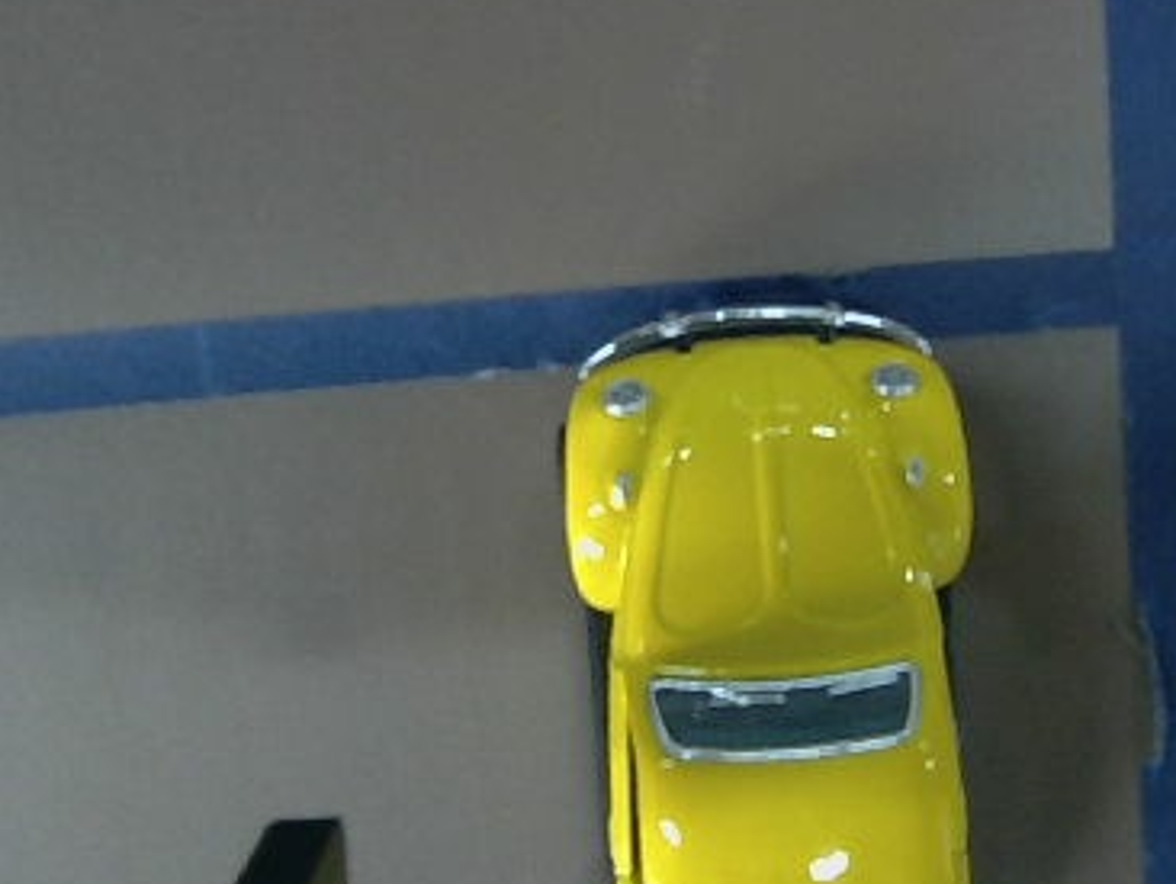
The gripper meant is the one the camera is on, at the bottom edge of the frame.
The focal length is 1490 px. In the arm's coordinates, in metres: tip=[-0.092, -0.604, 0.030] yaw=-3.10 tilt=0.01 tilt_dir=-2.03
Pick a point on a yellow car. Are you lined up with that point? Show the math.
Yellow car: at (779, 766)
Where the gripper would land: (788, 848)
Error right in the picture: about -0.002 m
Error up in the picture: about 0.008 m
Picture right, in the arm's axes = (cos(yaw), sin(yaw)) = (cos(-3.10), sin(-3.10)) = (-0.999, -0.042)
Picture up, in the arm's axes = (-sin(yaw), cos(yaw)) = (0.042, -0.999)
Move = error right * picture right + error up * picture up = -0.002 * (-0.999, -0.042) + 0.008 * (0.042, -0.999) = (0.002, -0.008) m
Target = tip + move = (-0.092, -0.604) + (0.002, -0.008) = (-0.090, -0.612) m
Length of the move = sqrt(0.002^2 + (-0.008)^2) = 0.008 m
Lined up (within 0.02 m)? 0.008 < 0.02, so yes
